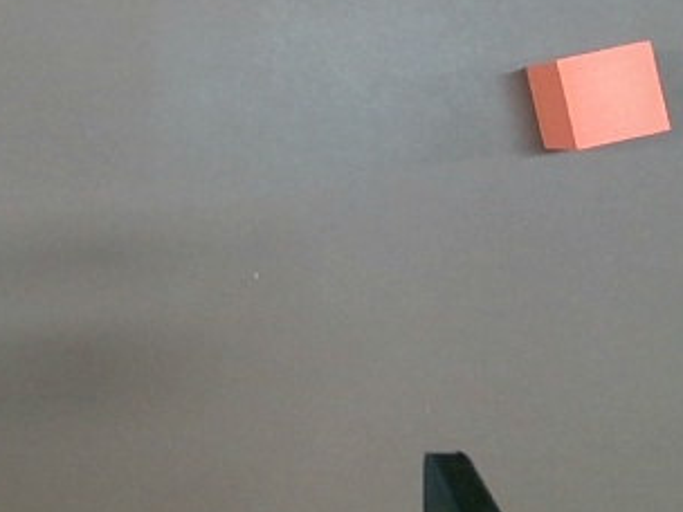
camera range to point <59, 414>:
609 millimeters
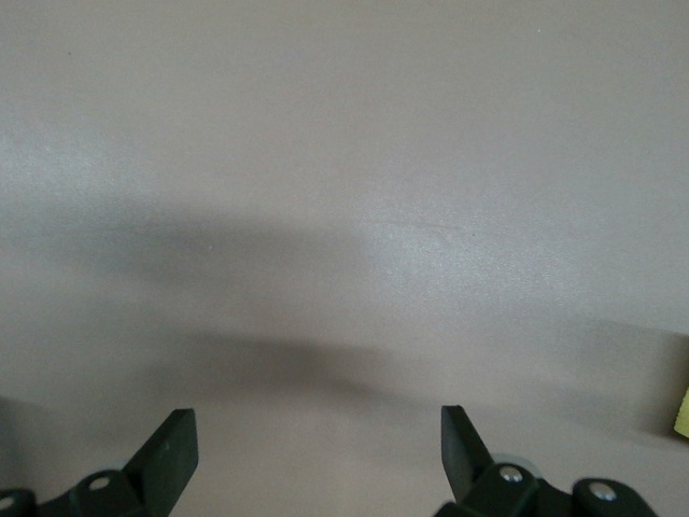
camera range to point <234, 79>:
227 millimeters
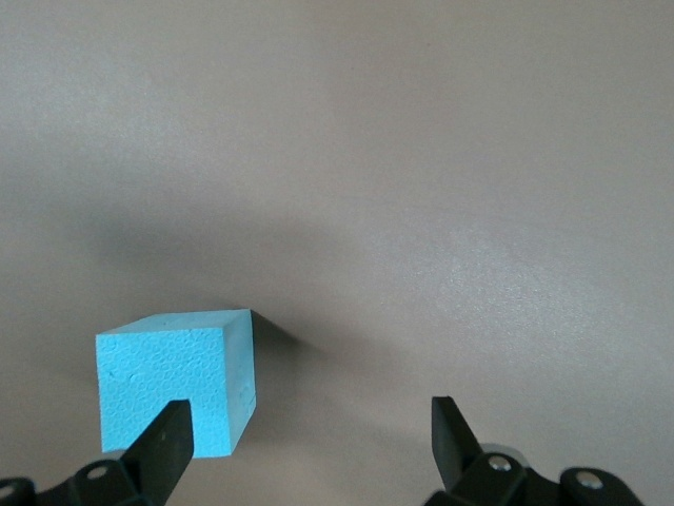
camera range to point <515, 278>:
241 millimeters
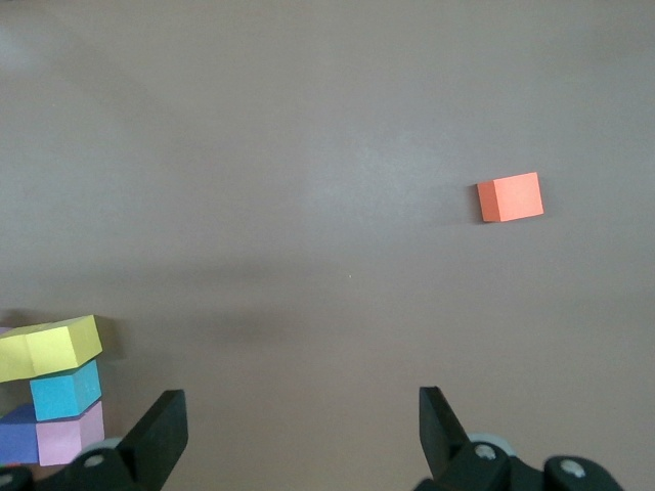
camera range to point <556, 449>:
628 millimeters
